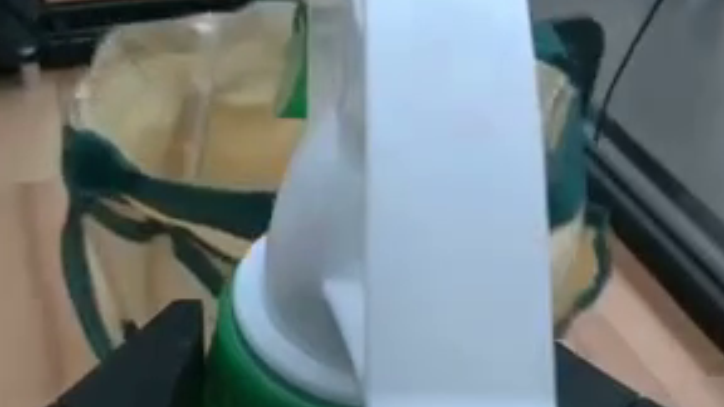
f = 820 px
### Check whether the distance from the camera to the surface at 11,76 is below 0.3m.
no

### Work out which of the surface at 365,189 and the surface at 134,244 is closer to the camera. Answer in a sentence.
Between the surface at 365,189 and the surface at 134,244, the one that comes first in depth is the surface at 365,189.

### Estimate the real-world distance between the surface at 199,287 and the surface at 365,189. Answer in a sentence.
Measured point to point, the surface at 199,287 and the surface at 365,189 are 0.231m apart.

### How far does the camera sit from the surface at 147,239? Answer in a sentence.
As far as I can tell, the surface at 147,239 is 0.285m from the camera.

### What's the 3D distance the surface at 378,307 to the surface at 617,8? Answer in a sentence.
The distance from the surface at 378,307 to the surface at 617,8 is 3.019m.

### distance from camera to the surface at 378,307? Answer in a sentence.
The depth of the surface at 378,307 is 0.060m.

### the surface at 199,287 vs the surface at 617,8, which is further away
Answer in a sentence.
Between the surface at 199,287 and the surface at 617,8, the object deeper in the scene is the surface at 617,8.

